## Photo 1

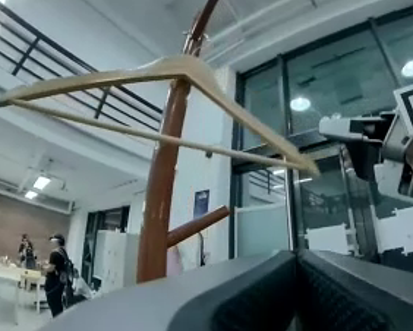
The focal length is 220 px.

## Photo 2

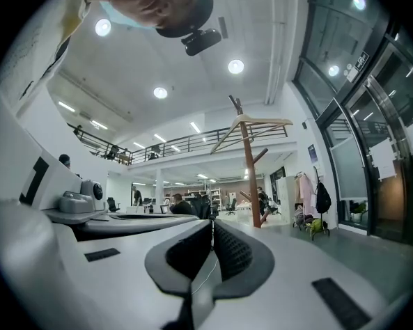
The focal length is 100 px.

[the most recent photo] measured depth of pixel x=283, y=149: 3.2m
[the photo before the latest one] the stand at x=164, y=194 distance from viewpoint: 0.3m
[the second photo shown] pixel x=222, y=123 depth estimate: 4.7m
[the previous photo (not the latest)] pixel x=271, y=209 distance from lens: 2.9m
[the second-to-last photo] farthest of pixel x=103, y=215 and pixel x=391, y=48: pixel x=103, y=215
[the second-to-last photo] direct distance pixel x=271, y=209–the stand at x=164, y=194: 2.8m
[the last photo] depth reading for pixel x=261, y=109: 4.2m
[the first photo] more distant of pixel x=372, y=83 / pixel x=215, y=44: pixel x=215, y=44
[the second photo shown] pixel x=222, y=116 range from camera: 4.8m
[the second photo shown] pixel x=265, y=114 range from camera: 4.0m
